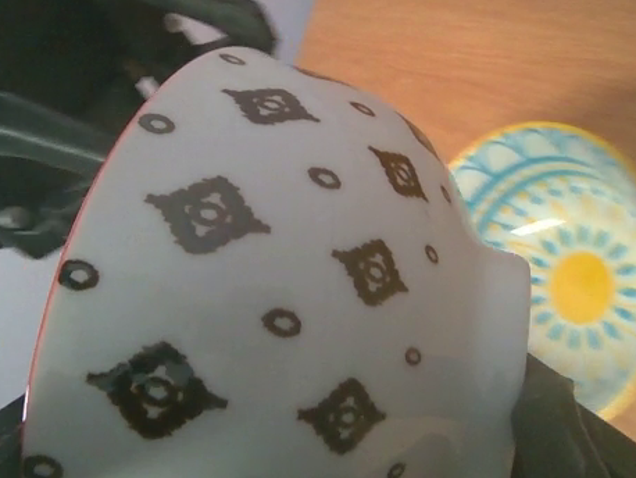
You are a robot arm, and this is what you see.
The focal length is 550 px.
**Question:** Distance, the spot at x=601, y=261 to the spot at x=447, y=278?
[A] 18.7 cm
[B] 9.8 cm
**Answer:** A

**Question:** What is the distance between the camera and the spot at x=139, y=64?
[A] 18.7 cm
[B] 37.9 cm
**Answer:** A

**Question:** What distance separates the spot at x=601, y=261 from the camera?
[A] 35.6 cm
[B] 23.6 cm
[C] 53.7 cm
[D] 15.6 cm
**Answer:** B

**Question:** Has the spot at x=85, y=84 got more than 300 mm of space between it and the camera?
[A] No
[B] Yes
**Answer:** A

